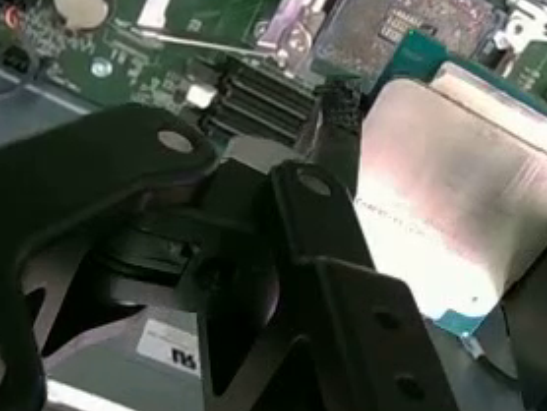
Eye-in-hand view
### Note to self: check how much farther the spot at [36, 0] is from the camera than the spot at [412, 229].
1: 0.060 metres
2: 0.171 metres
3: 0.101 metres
2

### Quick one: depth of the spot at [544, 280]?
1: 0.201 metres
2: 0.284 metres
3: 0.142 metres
3

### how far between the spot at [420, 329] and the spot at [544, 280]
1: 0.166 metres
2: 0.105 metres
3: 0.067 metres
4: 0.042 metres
3

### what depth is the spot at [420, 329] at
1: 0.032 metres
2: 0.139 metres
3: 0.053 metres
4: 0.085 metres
4

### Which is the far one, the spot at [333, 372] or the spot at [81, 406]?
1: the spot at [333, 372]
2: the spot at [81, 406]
2

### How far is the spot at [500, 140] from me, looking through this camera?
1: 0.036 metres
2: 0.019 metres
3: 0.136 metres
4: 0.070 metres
3

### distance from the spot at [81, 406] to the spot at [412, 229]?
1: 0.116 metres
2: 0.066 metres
1

